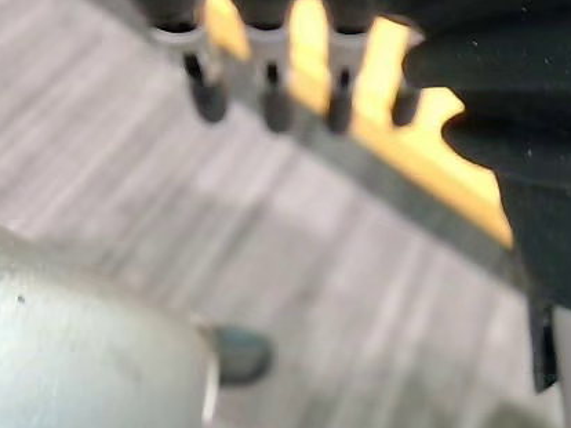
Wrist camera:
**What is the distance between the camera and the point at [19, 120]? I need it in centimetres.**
49.9 centimetres

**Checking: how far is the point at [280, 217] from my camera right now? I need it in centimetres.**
54.6 centimetres

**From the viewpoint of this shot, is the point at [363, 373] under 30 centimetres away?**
no

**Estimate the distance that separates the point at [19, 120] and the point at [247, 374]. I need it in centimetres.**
40.0 centimetres

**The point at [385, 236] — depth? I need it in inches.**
22.8 inches

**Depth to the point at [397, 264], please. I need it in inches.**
22.5 inches

